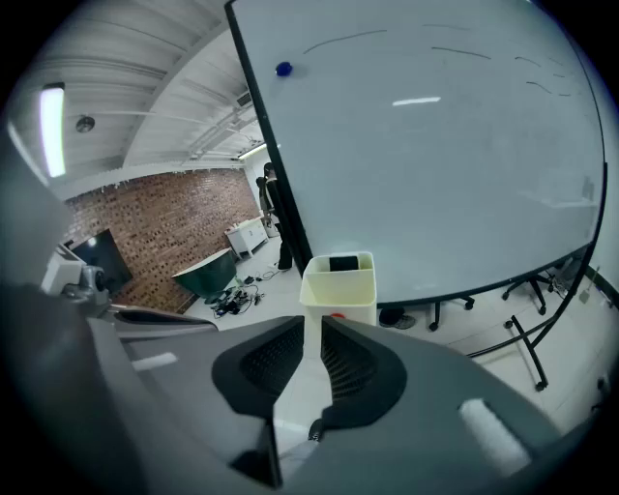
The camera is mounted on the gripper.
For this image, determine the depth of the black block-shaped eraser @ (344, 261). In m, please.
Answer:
It's about 0.263 m away.
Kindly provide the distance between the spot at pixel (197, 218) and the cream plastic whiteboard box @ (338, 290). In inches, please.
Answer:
132.5 in or so.
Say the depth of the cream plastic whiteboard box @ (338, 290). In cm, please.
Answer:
Its depth is about 24.4 cm.
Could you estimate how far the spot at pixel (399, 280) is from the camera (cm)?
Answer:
The spot at pixel (399, 280) sits about 25.7 cm away.
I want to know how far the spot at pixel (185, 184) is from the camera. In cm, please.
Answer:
229.9 cm or so.
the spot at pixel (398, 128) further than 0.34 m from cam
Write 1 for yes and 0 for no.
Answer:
0
